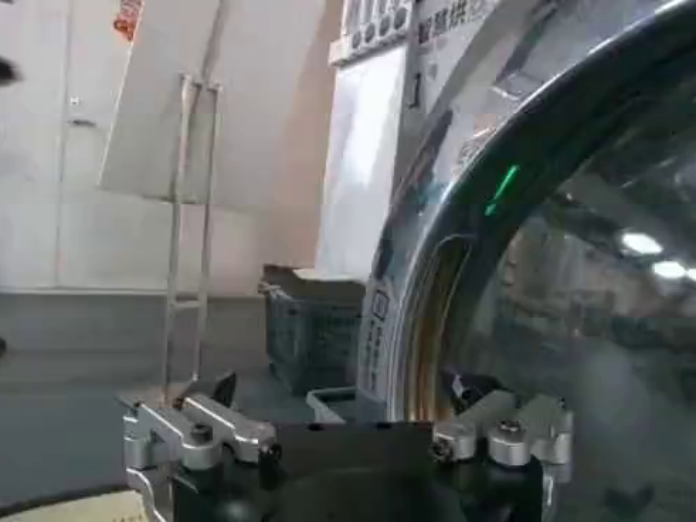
depth reading for the spot at <492, 458>: 139 mm
the spot at <264, 497> distance from viewpoint: 119 mm
distance camera to the spot at <244, 477>: 125 mm
range to the spot at <501, 491>: 128 mm
distance from camera to the spot at <491, 446>: 136 mm
depth to the spot at <468, 439>: 135 mm
camera-to-spot at <133, 389> distance: 1398 mm
true distance the spot at <491, 446> to the spot at <501, 491>: 12 mm
